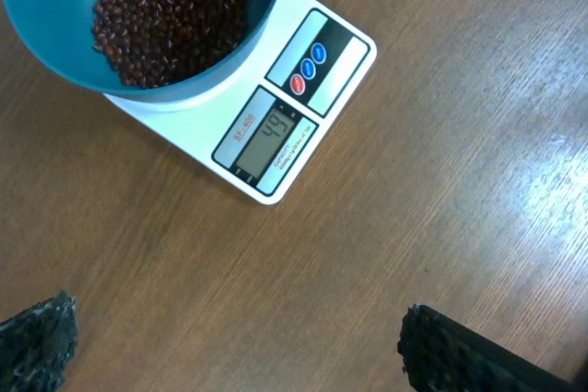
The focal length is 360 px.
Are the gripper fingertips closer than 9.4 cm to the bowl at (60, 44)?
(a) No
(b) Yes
(a)
